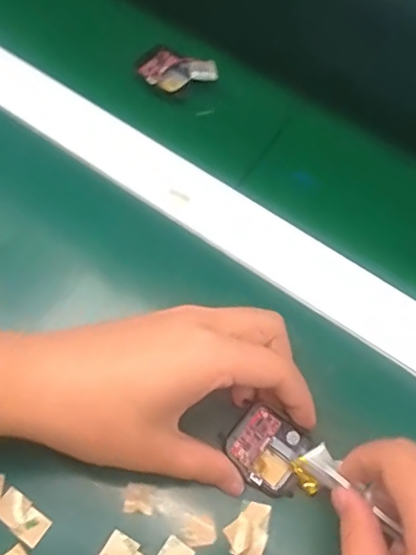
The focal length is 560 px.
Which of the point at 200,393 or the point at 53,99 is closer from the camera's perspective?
the point at 200,393

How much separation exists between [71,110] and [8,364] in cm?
49.1

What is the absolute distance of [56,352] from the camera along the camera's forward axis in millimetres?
251

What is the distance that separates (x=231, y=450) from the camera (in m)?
0.282

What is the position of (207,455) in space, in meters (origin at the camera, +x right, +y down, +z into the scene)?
(0.000, 0.087, 0.271)

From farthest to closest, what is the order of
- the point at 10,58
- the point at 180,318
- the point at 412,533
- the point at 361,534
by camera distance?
the point at 10,58, the point at 180,318, the point at 361,534, the point at 412,533

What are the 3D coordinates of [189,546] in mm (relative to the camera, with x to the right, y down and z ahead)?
(-9, 136, 275)

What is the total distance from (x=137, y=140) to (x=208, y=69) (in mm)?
290

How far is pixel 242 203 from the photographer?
744 mm

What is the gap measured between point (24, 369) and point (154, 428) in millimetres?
63

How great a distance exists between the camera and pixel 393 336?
2.186 ft

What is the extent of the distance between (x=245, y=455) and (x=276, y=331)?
0.065 metres

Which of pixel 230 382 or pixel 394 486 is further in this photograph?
pixel 230 382

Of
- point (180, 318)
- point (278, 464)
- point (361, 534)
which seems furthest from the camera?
point (278, 464)

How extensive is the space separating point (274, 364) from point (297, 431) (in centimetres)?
4.9

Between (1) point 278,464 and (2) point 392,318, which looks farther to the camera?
(2) point 392,318

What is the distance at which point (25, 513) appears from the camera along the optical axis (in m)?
0.283

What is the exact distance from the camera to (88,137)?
680mm

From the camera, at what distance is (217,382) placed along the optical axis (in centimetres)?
24.9

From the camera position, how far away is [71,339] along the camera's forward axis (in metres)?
0.258

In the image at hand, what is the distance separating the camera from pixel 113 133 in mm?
675

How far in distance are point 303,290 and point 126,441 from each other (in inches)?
20.10

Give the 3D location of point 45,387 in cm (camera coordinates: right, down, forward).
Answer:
(-6.9, 4.7, 23.9)
